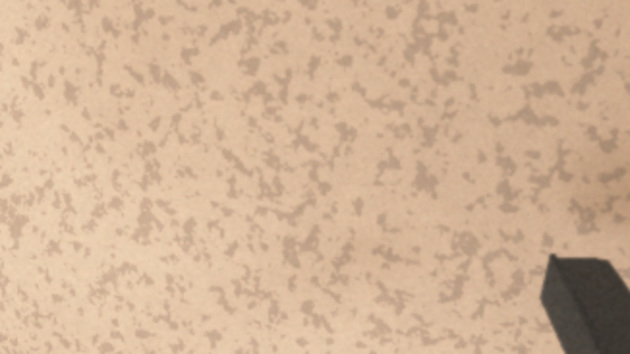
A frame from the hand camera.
From the viewpoint of this photo, the spot at x=433, y=10 is 12 centimeters away.
By my estimate, the box at x=379, y=105 is 13 centimeters from the camera.
By my estimate, the spot at x=219, y=89 is 14 centimeters from the camera.
In camera coordinates, the spot at x=337, y=51 has a depth of 13 centimeters.
